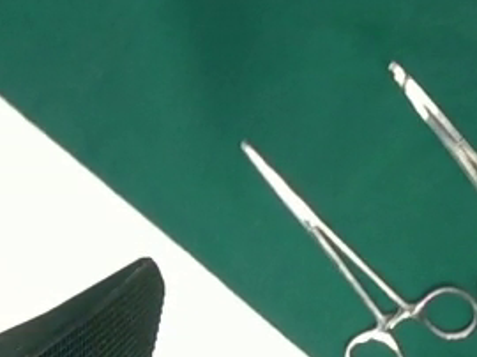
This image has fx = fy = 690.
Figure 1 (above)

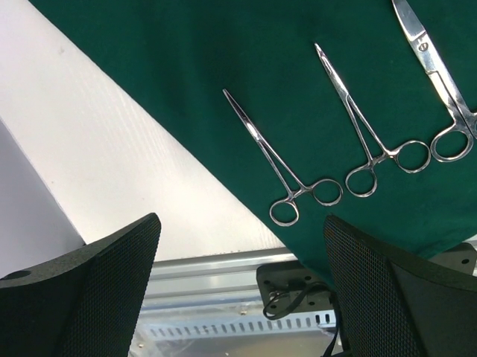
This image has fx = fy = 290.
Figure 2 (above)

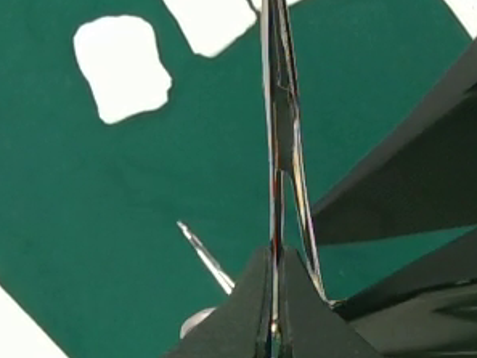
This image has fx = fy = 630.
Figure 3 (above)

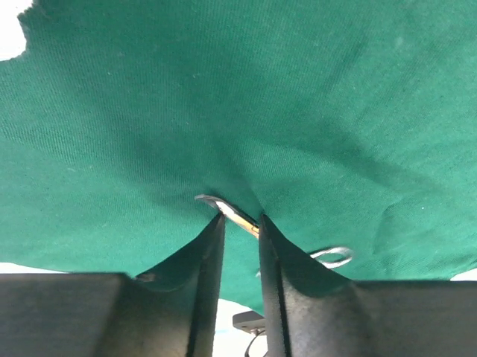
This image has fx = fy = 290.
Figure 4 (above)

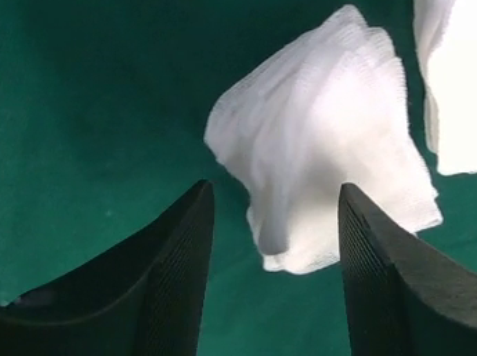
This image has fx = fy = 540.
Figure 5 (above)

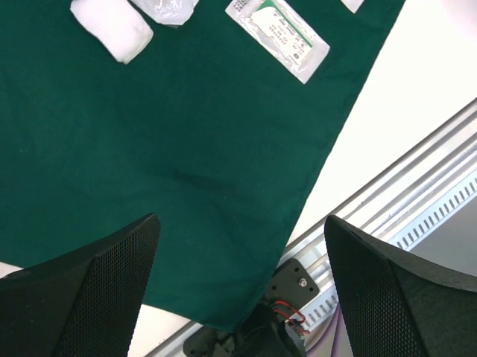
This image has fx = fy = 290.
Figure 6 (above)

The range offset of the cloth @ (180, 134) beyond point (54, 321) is 28.3 cm.
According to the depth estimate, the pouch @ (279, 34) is 35.3 cm from the camera.
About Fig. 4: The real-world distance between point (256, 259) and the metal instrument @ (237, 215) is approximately 5.9 cm.
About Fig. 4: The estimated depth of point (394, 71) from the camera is 8.6 cm.
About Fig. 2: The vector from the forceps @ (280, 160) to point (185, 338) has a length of 27.5 cm.
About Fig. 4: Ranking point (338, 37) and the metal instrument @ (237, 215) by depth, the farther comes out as the metal instrument @ (237, 215).
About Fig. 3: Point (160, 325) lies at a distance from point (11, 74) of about 20.9 cm.
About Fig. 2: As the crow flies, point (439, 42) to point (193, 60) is 15.1 cm.
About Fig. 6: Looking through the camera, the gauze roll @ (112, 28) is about 30.4 cm away.
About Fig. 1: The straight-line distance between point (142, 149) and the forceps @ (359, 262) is 9.9 cm.
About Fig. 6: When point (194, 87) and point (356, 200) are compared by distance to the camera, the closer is point (194, 87).
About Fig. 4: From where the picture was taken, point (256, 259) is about 18.9 cm away.
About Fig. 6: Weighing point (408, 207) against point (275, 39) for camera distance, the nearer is point (275, 39).
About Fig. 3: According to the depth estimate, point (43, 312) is 43.6 cm from the camera.
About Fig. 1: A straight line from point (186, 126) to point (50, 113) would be 5.2 cm long.
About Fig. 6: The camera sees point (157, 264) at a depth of 37.0 cm.
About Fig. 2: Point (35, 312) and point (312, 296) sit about 28.9 cm from each other.
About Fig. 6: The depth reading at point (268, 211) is 39.0 cm.
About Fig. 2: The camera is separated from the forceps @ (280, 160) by 22.3 cm.
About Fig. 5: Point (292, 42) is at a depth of 13.7 cm.
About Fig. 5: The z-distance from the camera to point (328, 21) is 13.4 cm.
